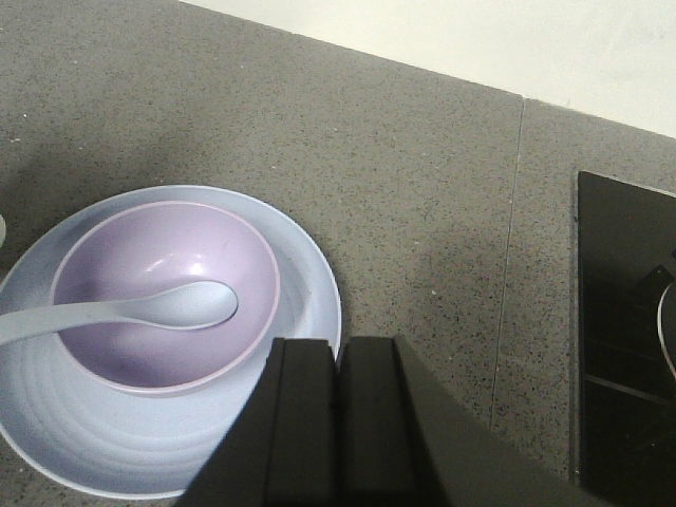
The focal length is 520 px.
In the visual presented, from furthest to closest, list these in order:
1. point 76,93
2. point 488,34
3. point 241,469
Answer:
1. point 488,34
2. point 76,93
3. point 241,469

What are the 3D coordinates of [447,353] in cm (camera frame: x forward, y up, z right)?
(38.4, -8.6, 7.9)

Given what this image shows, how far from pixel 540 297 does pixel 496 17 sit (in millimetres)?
296

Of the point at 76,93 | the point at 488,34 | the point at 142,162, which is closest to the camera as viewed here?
the point at 142,162

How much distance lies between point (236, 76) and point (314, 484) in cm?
53.6

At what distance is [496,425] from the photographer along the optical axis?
356mm

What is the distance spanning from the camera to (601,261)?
45.3 centimetres

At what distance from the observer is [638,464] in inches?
13.62

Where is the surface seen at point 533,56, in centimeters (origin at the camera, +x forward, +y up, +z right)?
(55.8, 19.1, 20.6)

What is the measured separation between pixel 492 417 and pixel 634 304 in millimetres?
166

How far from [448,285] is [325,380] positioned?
1.115 ft

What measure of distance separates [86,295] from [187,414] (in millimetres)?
100

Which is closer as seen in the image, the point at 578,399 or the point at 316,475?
the point at 316,475

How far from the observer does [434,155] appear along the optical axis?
1.692 feet

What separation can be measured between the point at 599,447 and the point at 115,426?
0.311 meters

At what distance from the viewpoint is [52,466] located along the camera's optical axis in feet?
0.924

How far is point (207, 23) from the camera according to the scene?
0.608 metres

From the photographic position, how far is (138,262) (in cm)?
36.7

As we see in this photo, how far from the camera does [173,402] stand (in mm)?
332

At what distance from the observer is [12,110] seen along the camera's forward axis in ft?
1.586

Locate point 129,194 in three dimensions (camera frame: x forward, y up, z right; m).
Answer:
(0.400, 0.032, -0.160)

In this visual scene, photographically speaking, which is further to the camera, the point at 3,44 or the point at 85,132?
the point at 3,44

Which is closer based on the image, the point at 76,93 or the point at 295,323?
the point at 295,323
